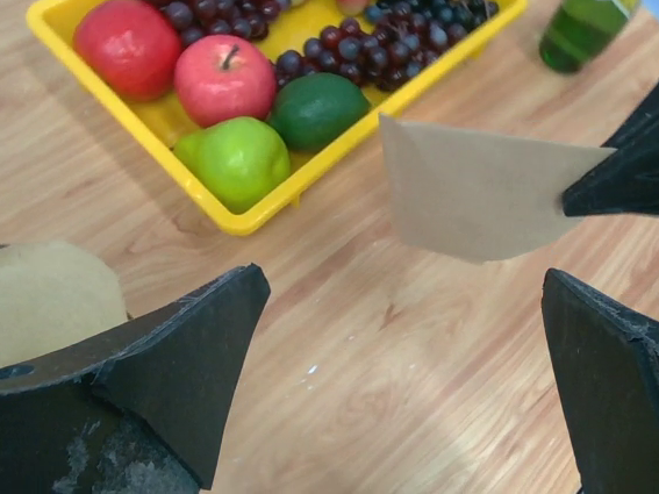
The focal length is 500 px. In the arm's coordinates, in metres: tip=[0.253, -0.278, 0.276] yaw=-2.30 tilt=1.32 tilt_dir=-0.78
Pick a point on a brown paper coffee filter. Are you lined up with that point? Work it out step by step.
Brown paper coffee filter: pixel (480, 183)
Going straight down, the gripper lands at: (332, 382)
Offset right in the image ≈ 0.052 m
Offset up in the image ≈ 0.072 m
Image right, in the arm's axes = (cos(yaw), sin(yaw)) = (cos(-2.30), sin(-2.30)) = (-0.666, -0.746)
Image up, in the arm's axes = (-sin(yaw), cos(yaw)) = (0.746, -0.666)
Move = offset right × image right + offset up × image up = 0.052 × (-0.666, -0.746) + 0.072 × (0.746, -0.666) = (0.019, -0.087) m
New position = tip + move = (0.253, -0.278) + (0.019, -0.087) = (0.272, -0.365) m
Distance to move = √(0.019² + (-0.087)²) = 0.089 m
Lined up (within 0.02 m)? 0.089 ≥ 0.02, so no
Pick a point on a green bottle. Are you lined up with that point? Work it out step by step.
Green bottle: pixel (600, 5)
Going straight down, the gripper lands at: (332, 382)
Offset right in the image ≈ 0.218 m
Offset up in the image ≈ 0.329 m
Image right, in the arm's axes = (cos(yaw), sin(yaw)) = (cos(-2.30), sin(-2.30)) = (-0.666, -0.746)
Image up, in the arm's axes = (-sin(yaw), cos(yaw)) = (0.746, -0.666)
Move = offset right × image right + offset up × image up = 0.218 × (-0.666, -0.746) + 0.329 × (0.746, -0.666) = (0.100, -0.382) m
New position = tip + move = (0.253, -0.278) + (0.100, -0.382) = (0.353, -0.660) m
Distance to move = √(0.100² + (-0.382)²) = 0.395 m
Lined up (within 0.02 m)? 0.395 ≥ 0.02, so no
